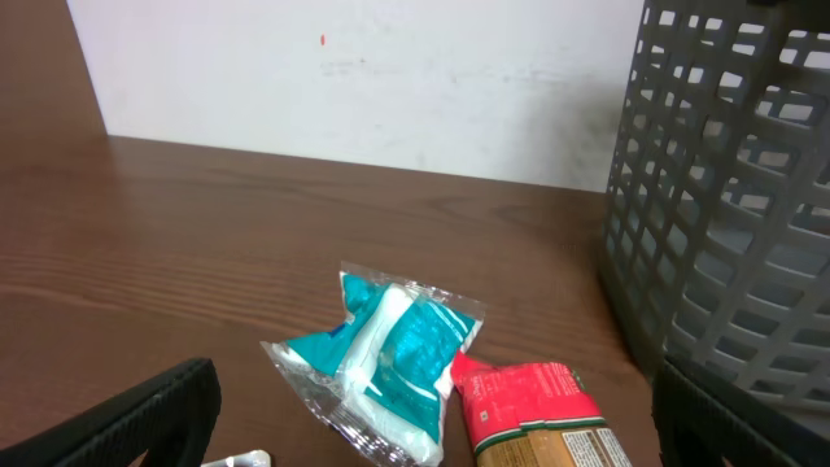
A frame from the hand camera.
Poking the dark grey lattice basket at (716, 227) so it moves away from the image's vertical centre line: right or left side?
[A] right [B] left
[B]
Fill the blank with right or left so the sentence is incorrect for the camera view: 'The gripper is not to the ___ of the red-orange pack at (534, 419).'
[A] left [B] right
[A]
If the blue-and-white pack at (365, 370) drifted to the right in the image and the red-orange pack at (534, 419) didn't move, would the two get closer horizontally?
[A] no [B] yes
[B]
